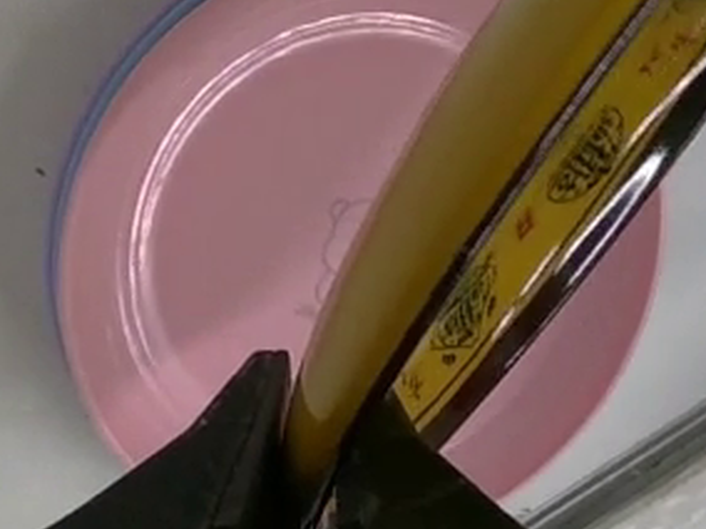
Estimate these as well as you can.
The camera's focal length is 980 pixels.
(1) Which one is farther, camera-wise: the spot at pixel (45, 289) or the spot at pixel (339, 475)?
Solution: The spot at pixel (45, 289).
(2) Which one is farther, camera-wise: the spot at pixel (18, 70) or the spot at pixel (58, 492)?
Solution: The spot at pixel (58, 492).
(3) Could you tell me how far apart the spot at pixel (58, 492) and the spot at pixel (175, 247) really are? [millimetres] No need to be exact.
Solution: 102 millimetres.
(4) From this vantage point, how far off is the spot at pixel (45, 324)? [millimetres] No need to be exact.
Solution: 304 millimetres.
(5) If you measured straight from the spot at pixel (45, 324) to the spot at pixel (339, 475) with a ruler, what would you get? [millimetres] No need to be exact.
Solution: 228 millimetres.
